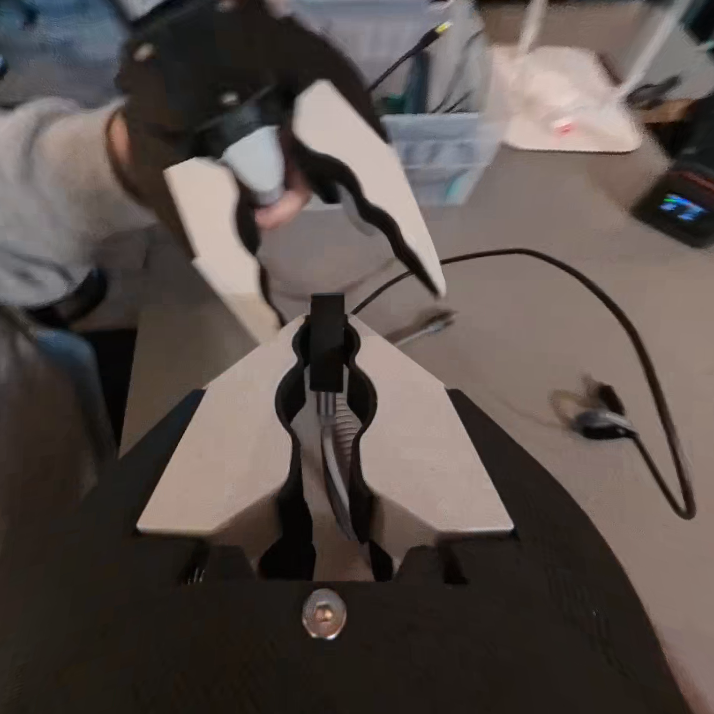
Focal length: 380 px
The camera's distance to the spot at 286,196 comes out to 20.2 centimeters.
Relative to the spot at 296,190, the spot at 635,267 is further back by 18.8 centimeters.
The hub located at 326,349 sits 11.4 centimeters from the camera.
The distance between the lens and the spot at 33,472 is 28.9 centimeters.
